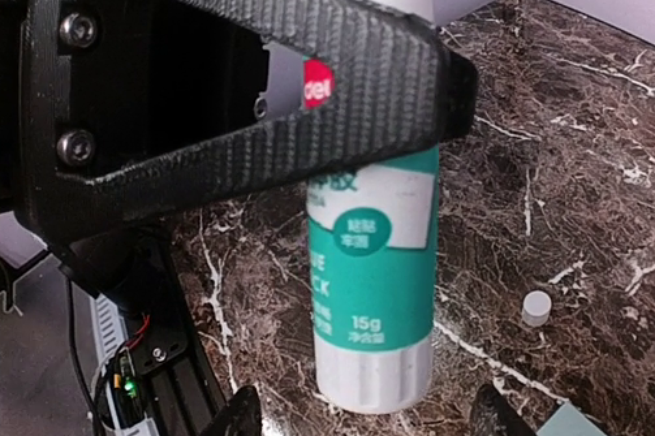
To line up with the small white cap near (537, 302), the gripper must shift right.
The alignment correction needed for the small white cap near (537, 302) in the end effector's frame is 5 inches right and 6 inches down.
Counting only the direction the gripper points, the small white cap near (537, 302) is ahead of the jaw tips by 8 inches.
